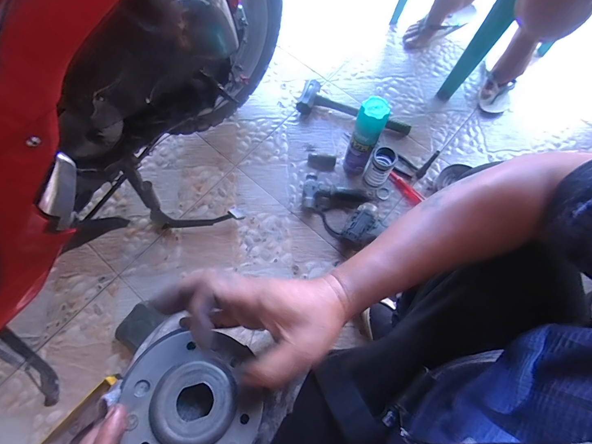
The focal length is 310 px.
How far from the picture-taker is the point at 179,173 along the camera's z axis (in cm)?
86.8

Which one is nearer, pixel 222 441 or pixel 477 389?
pixel 222 441

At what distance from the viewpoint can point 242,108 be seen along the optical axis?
95.1cm

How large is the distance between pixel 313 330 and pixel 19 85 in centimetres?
34.5

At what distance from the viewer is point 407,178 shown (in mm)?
876

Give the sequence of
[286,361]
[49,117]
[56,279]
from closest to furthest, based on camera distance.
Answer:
[286,361] → [49,117] → [56,279]

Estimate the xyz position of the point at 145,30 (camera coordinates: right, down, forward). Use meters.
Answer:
(-0.189, -0.241, 0.395)

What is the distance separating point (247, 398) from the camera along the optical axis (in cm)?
26.6

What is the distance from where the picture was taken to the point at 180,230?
0.81 metres

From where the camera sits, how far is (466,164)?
0.90 m

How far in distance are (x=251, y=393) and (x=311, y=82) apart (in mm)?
861

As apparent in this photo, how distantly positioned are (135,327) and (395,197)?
70.8 cm

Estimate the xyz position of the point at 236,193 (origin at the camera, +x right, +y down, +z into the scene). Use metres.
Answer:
(-0.160, -0.079, 0.850)

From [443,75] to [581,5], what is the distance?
434 mm

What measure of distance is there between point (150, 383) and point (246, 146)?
2.387 feet

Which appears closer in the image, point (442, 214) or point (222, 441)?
point (222, 441)

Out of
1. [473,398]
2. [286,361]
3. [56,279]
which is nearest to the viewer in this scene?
[286,361]

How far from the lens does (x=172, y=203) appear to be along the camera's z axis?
0.84m

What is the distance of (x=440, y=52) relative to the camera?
1074 millimetres

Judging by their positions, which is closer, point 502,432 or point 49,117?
point 502,432

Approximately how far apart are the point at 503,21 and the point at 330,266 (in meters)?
0.67

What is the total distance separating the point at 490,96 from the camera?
964 millimetres

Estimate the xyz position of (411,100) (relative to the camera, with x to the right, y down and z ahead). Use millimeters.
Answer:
(367, -384, 986)
